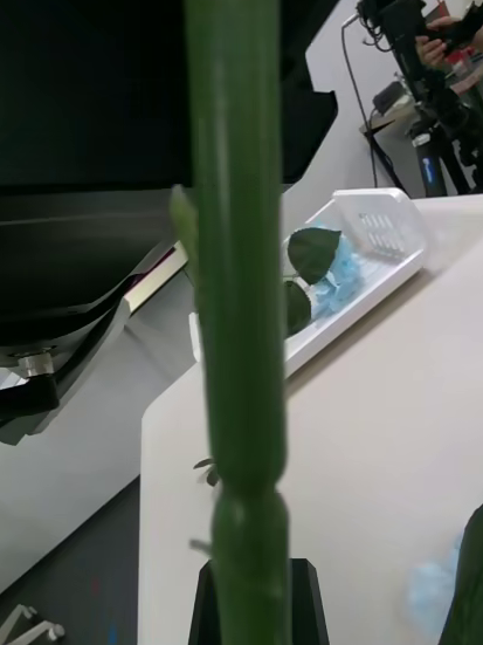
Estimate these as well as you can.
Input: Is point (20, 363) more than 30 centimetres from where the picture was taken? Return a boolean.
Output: False
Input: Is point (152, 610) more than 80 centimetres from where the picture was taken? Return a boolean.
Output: False
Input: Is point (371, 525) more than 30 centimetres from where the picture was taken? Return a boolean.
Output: True
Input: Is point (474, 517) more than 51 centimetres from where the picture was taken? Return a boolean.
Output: False
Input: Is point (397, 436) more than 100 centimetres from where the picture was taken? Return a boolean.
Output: False
